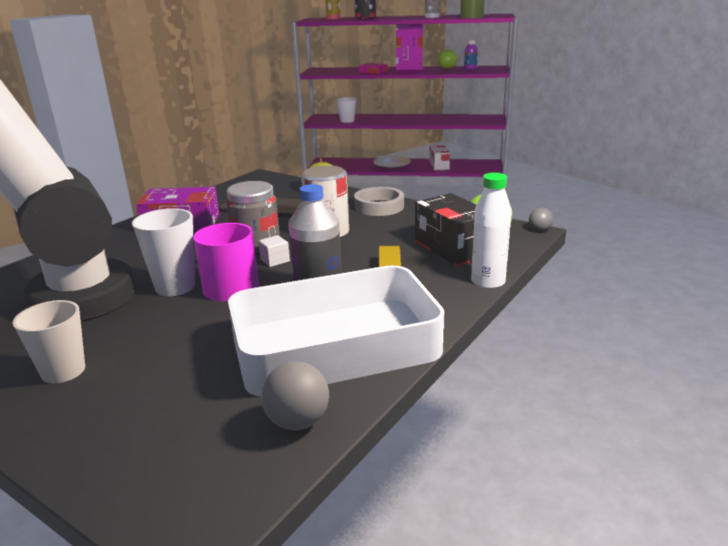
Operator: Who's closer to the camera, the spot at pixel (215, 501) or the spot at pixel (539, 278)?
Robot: spot at pixel (215, 501)
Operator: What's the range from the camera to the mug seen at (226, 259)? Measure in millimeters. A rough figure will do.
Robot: 832
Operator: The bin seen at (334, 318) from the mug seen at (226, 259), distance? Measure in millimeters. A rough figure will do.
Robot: 169
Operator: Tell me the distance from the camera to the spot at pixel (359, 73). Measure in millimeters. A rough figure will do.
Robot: 2433
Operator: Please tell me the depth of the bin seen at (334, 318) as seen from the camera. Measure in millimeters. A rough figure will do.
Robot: 802
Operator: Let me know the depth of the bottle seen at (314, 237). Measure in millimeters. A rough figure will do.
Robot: 802
